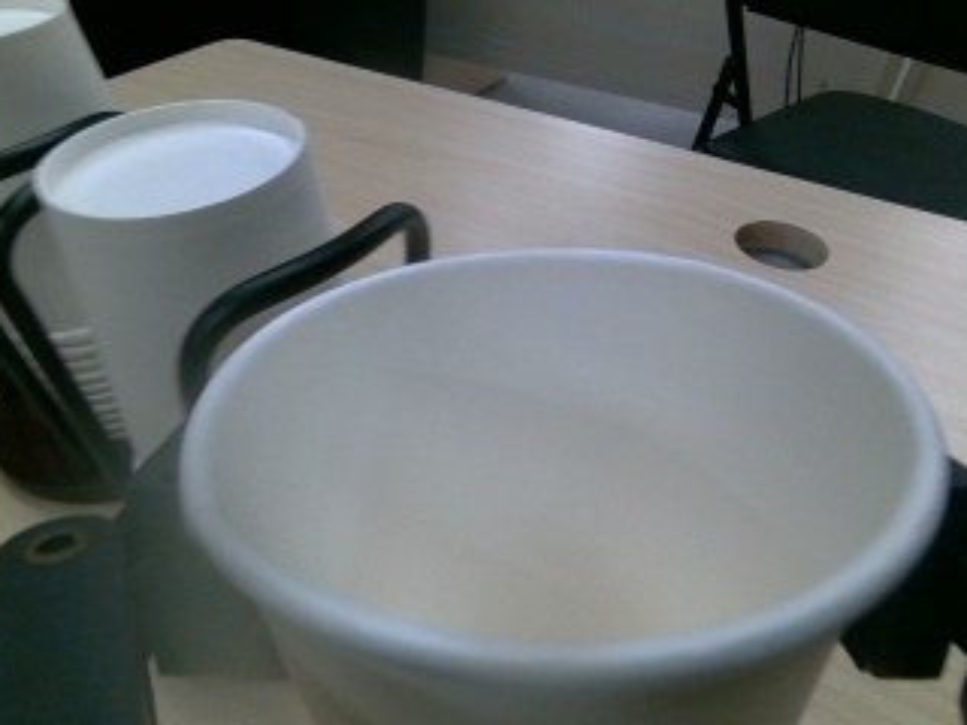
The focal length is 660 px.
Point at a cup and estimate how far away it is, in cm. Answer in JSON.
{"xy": [179, 203], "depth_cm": 12.2}
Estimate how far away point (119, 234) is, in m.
0.121
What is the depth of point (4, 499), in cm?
24.4
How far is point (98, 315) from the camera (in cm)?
13.9
